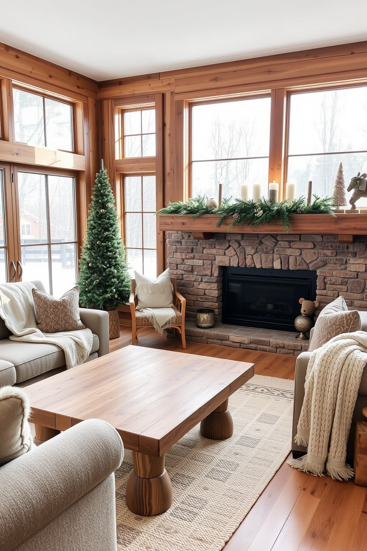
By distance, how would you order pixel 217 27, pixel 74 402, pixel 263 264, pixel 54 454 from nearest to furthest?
pixel 54 454 < pixel 74 402 < pixel 217 27 < pixel 263 264

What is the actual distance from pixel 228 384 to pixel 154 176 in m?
3.55

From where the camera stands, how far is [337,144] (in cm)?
462

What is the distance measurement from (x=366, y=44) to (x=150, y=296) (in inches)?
128

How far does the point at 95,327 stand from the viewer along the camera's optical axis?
13.1 ft

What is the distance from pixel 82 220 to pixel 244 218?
2144 millimetres

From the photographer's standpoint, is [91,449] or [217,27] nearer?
[91,449]

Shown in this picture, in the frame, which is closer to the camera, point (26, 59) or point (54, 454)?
point (54, 454)

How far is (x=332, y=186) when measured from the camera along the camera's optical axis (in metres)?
4.68

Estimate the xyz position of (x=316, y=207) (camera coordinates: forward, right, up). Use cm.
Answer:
(439, 127, 65)

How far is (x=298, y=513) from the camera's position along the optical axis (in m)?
2.20

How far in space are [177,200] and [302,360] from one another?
10.5 feet

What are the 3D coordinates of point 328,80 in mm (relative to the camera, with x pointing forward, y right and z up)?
(4496, 1415, 1900)

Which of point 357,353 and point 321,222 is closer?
point 357,353

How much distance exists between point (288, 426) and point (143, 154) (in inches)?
149

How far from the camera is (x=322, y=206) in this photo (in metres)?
4.38

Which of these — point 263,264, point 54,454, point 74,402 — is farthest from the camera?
point 263,264

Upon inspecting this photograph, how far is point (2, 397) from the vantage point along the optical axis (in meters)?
1.33

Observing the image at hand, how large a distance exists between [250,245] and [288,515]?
3.18 m

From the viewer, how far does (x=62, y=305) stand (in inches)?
153

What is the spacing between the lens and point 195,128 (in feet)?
17.6

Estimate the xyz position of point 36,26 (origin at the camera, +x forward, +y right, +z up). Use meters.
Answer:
(4.05, -1.30, 2.19)

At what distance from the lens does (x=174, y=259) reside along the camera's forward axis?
544 cm
